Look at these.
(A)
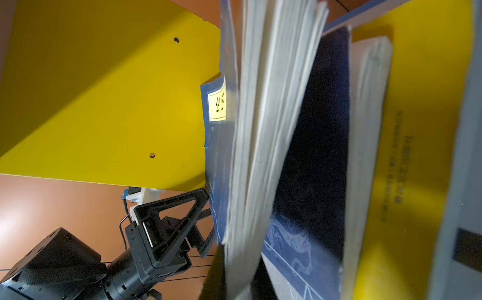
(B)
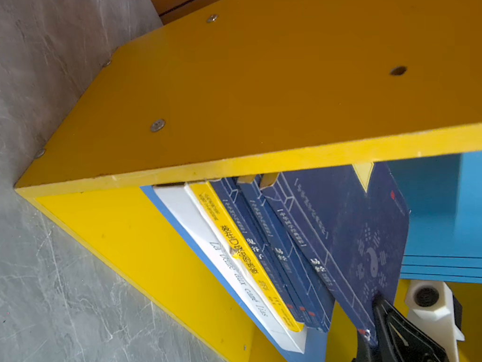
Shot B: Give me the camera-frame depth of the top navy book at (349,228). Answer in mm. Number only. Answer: 230
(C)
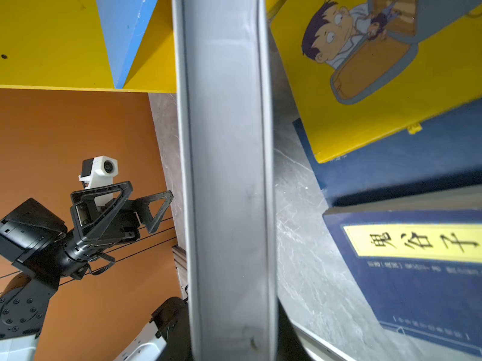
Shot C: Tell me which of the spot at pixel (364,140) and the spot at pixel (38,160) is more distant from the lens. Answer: spot at pixel (38,160)
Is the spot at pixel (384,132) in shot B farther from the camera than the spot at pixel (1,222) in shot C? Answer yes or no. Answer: no
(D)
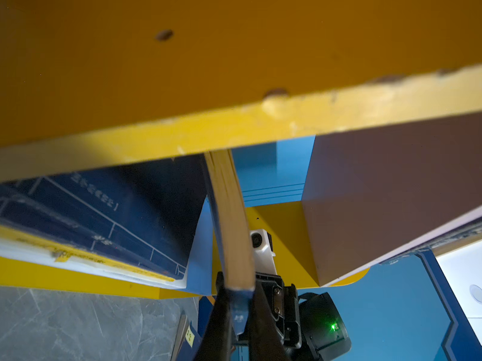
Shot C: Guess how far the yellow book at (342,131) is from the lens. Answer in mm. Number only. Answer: 165
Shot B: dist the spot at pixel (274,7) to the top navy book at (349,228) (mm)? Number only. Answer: 156
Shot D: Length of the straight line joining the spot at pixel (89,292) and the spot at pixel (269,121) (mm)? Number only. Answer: 405
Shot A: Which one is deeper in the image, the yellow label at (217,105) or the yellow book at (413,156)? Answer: yellow label
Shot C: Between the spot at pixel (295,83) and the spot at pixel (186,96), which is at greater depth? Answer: spot at pixel (295,83)
